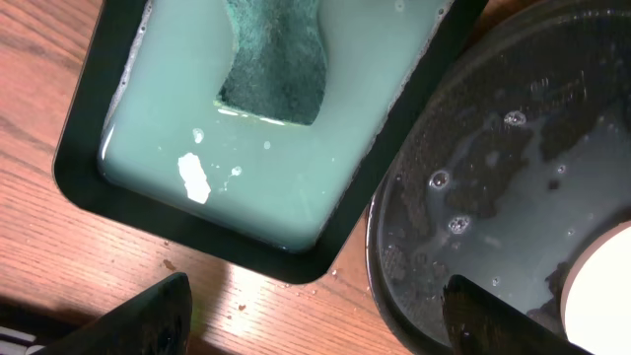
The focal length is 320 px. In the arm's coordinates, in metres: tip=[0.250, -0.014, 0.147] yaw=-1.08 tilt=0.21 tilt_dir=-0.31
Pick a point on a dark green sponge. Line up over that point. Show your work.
Dark green sponge: at (272, 89)
Going straight down, the gripper lands at: (285, 159)
Offset right in the picture ≈ -0.009 m
Offset up in the picture ≈ 0.053 m
Picture right, in the arm's axes = (cos(yaw), sin(yaw)) = (cos(-1.08), sin(-1.08)) = (0.471, -0.882)
Picture up, in the arm's axes = (-sin(yaw), cos(yaw)) = (0.882, 0.471)
Move = offset right × picture right + offset up × picture up = -0.009 × (0.471, -0.882) + 0.053 × (0.882, 0.471) = (0.043, 0.033) m
Goal = tip + move = (0.250, -0.014) + (0.043, 0.033) = (0.293, 0.019) m
Distance to move = √(0.043² + 0.033²) = 0.054 m
Lined up to begin with (within 0.02 m)? 0.054 ≥ 0.02, so no
